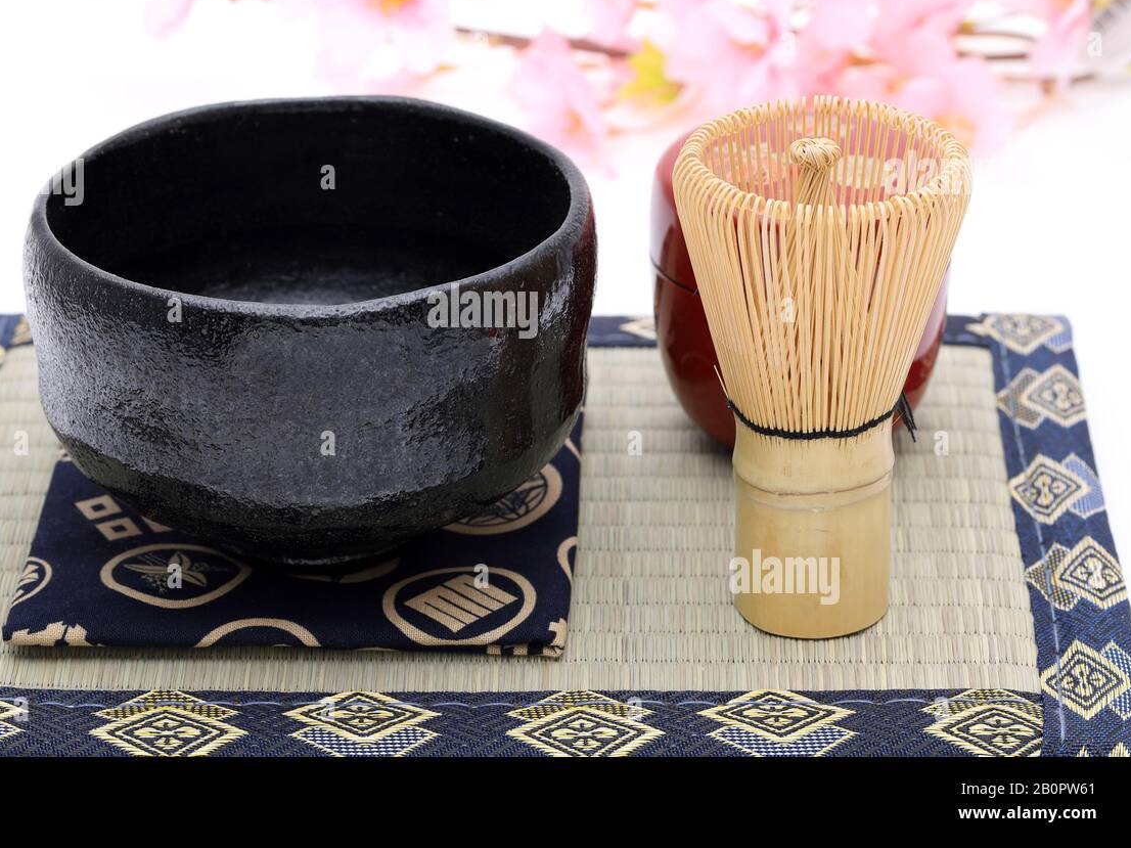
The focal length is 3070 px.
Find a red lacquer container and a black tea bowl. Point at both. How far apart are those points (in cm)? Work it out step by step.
Red lacquer container: at (694, 329), depth ≈ 69.8 cm
Black tea bowl: at (311, 317), depth ≈ 60.9 cm
Offset in the image plane ≈ 8.2 cm
Depth offset = 69.8 − 60.9 = 8.9 cm
Straight-line distance = √(offset in the image plane² + depth offset²) = √(8.2² + 8.9²) = 12.1 cm
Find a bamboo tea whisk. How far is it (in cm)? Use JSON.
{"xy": [816, 333], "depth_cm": 62.7}
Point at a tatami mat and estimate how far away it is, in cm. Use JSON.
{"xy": [620, 570], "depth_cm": 68.4}
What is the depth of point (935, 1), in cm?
82.1
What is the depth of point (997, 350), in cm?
75.9
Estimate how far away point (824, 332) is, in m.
0.626
